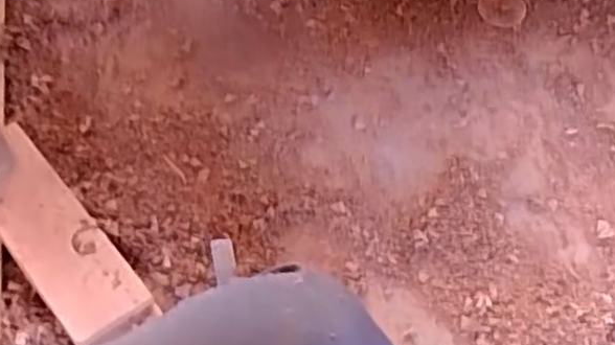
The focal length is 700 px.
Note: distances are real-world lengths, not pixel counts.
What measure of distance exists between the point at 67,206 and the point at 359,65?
556mm

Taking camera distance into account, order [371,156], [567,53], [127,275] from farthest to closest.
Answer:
[567,53], [371,156], [127,275]

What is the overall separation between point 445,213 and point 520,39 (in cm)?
44.2

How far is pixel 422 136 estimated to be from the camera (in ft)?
3.826

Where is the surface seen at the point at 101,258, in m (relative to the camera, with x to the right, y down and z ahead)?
(-0.271, 0.113, 0.966)

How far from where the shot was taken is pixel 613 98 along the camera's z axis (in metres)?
1.205

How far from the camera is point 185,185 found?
1092mm

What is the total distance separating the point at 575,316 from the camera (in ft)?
3.087

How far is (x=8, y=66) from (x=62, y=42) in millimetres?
106

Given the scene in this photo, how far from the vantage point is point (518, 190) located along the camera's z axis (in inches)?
42.35

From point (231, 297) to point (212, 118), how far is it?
2.634 feet

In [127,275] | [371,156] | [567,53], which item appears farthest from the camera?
[567,53]

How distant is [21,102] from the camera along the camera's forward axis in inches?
46.97

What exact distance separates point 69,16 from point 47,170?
40.3 cm

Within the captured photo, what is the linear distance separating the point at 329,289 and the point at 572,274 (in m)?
0.684

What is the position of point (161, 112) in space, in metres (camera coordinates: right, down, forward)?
(-0.242, -0.102, 1.194)

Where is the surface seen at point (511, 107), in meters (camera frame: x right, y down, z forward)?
(0.355, -0.113, 1.185)

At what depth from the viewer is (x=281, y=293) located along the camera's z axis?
407mm

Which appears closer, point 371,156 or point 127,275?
point 127,275

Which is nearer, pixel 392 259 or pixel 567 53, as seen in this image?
pixel 392 259

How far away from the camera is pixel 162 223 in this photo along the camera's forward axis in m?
1.036

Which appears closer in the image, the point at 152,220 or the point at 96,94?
the point at 152,220

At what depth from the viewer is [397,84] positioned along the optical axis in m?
1.236
